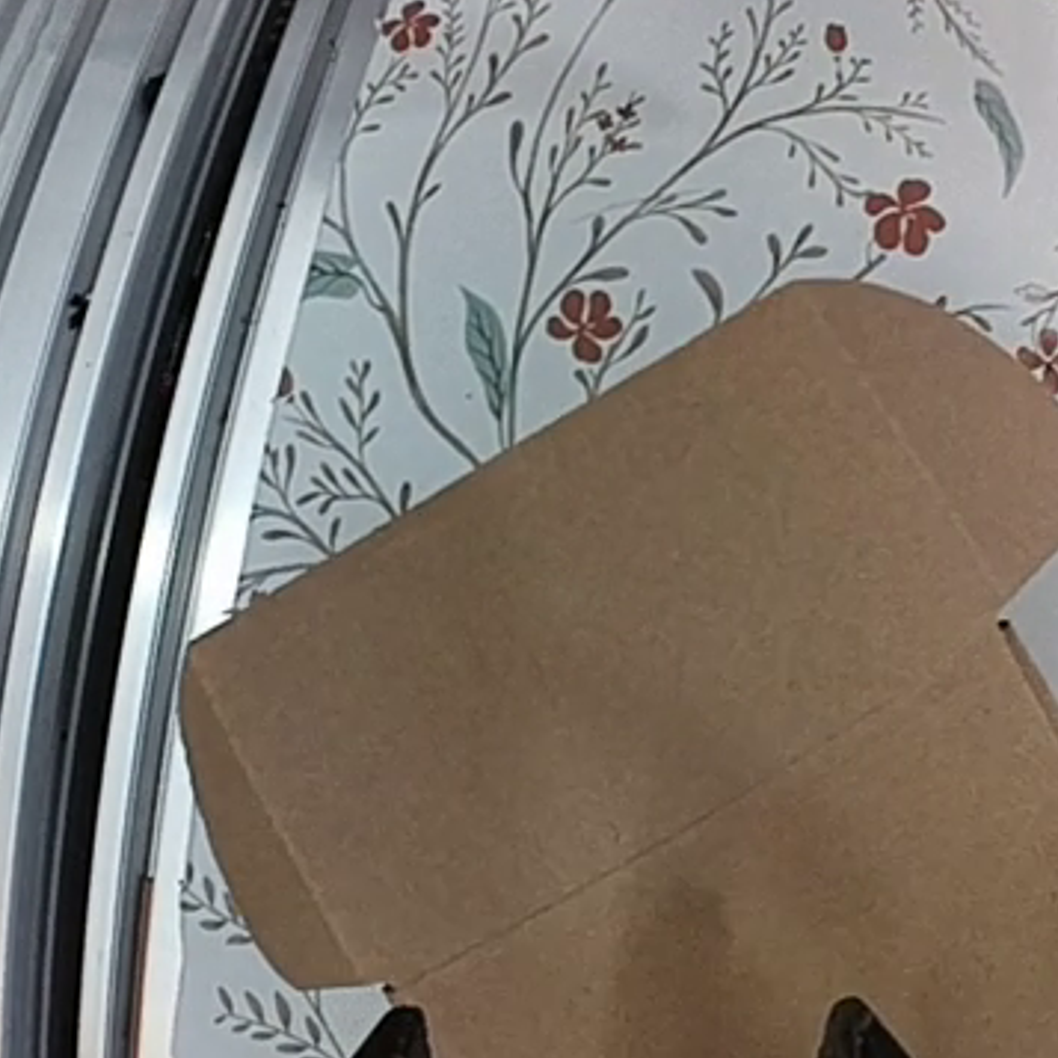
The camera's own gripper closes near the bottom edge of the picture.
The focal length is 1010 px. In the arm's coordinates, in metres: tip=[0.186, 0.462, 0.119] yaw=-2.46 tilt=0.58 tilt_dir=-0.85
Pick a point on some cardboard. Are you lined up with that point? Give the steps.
Cardboard: pixel (656, 751)
Spot straight below the gripper: (630, 942)
Gap right in the picture ≈ 0.004 m
Gap up in the picture ≈ 0.027 m
Picture right, in the arm's axes = (cos(yaw), sin(yaw)) = (cos(-2.46), sin(-2.46)) = (-0.777, -0.630)
Picture up, in the arm's axes = (-sin(yaw), cos(yaw)) = (0.630, -0.777)
Move = gap right × picture right + gap up × picture up = 0.004 × (-0.777, -0.630) + 0.027 × (0.630, -0.777) = (0.014, -0.023) m
Target = tip + move = (0.186, 0.462) + (0.014, -0.023) = (0.200, 0.439) m
Length of the move = √(0.014² + (-0.023)²) = 0.027 m
Lined up (within 0.02 m)? 0.027 ≥ 0.02, so no
